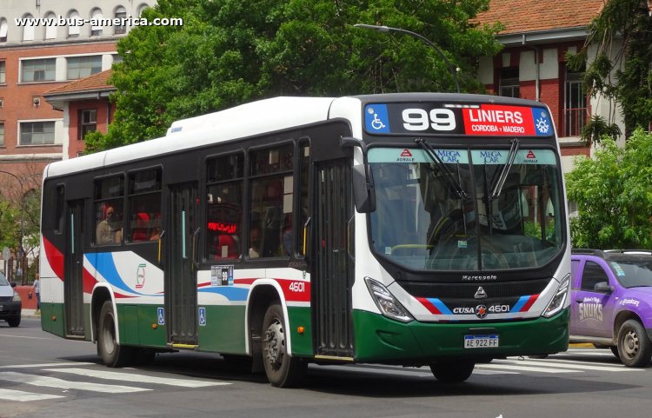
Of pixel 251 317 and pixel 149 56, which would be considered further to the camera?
pixel 149 56

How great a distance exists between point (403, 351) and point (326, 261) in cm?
144

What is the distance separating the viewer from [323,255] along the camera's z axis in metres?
14.1

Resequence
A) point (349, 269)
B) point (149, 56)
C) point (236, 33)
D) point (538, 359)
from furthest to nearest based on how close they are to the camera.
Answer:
point (149, 56)
point (236, 33)
point (538, 359)
point (349, 269)

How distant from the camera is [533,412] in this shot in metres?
12.0

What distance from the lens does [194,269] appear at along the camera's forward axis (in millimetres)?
17047

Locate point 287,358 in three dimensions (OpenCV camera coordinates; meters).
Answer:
(-0.43, 1.68, 14.77)

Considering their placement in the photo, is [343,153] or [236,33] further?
[236,33]

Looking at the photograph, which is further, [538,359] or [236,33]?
[236,33]

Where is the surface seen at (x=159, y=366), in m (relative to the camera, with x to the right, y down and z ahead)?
(-2.55, 2.41, 20.19)

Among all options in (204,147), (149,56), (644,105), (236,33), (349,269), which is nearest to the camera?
(349,269)

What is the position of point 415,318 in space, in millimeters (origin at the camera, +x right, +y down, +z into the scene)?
(896, 1102, 13242)

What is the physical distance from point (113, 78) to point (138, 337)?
36388mm

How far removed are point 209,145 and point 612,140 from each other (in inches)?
634

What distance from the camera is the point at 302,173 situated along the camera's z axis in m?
14.6

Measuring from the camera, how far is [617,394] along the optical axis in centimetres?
1400

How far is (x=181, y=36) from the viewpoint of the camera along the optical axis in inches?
1671

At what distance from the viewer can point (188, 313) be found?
17266 mm

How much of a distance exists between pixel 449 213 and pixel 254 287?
117 inches

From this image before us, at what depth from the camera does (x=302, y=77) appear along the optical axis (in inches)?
1542

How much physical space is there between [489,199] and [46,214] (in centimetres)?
1093

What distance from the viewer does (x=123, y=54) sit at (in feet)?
183

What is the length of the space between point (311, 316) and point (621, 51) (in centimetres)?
1917
